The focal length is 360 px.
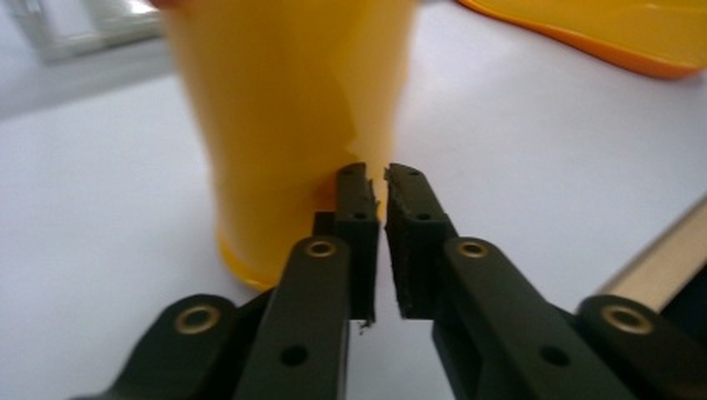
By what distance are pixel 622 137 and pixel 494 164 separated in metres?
0.092

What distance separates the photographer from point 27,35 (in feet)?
0.695

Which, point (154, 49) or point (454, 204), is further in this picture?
point (154, 49)

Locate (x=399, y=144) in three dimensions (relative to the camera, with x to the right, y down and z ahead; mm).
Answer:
(25, -31, 199)

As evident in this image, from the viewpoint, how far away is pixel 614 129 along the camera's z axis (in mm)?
222

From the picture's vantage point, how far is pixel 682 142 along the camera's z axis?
220 mm

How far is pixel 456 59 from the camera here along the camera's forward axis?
0.252m

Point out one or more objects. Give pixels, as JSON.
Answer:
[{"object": "yellow boot wall", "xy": [284, 107]}]

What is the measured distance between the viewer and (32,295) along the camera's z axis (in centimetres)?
13.6

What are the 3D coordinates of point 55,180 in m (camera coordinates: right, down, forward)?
(-0.139, -0.009, 0.167)

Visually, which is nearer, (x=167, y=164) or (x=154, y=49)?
(x=167, y=164)

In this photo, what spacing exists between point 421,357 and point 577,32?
275 mm

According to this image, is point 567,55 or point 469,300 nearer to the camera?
point 469,300

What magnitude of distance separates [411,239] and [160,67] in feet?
0.694

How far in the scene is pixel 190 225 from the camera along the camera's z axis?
158 mm

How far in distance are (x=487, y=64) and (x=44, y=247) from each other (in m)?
0.270

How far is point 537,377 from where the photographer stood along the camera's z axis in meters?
0.047

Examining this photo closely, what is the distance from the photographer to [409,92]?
22.6cm
